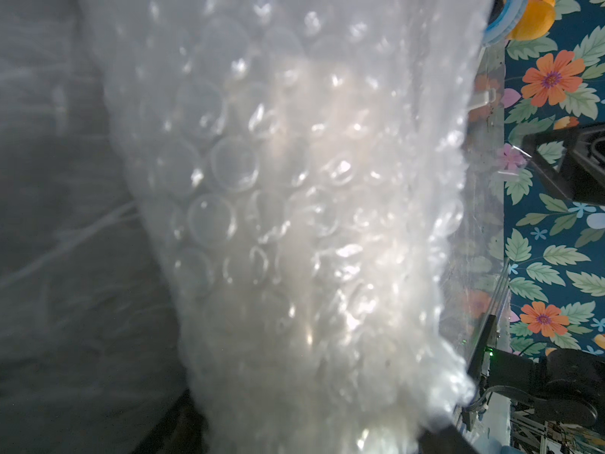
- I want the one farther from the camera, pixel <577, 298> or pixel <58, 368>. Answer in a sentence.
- Of pixel <577, 298> and pixel <58, 368>, the more distant from the viewpoint is pixel <577, 298>.
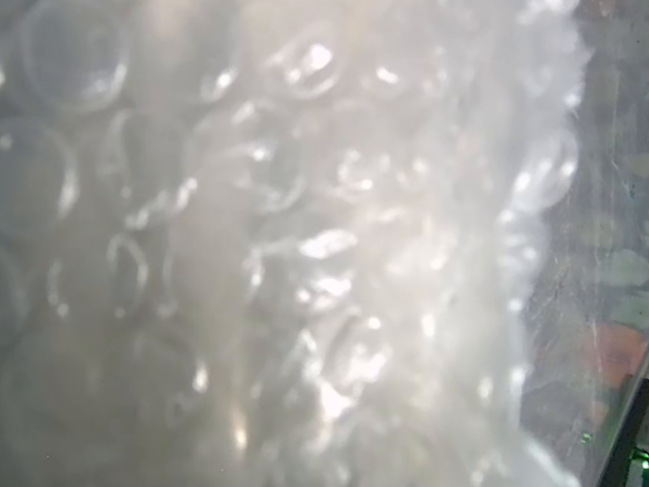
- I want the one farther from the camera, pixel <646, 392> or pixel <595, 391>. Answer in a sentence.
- Of pixel <646, 392> and pixel <595, 391>, the more distant from the viewpoint is pixel <646, 392>.
